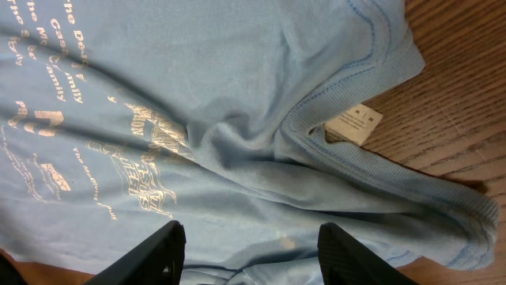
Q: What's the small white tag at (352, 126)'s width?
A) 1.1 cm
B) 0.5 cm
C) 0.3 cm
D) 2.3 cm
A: D) 2.3 cm
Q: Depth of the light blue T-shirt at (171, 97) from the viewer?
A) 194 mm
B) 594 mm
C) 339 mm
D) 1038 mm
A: A) 194 mm
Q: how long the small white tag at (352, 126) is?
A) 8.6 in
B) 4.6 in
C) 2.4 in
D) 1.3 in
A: D) 1.3 in
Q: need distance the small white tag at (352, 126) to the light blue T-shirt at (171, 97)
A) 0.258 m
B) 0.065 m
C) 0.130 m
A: C) 0.130 m
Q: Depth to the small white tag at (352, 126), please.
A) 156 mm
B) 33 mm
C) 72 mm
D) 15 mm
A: A) 156 mm
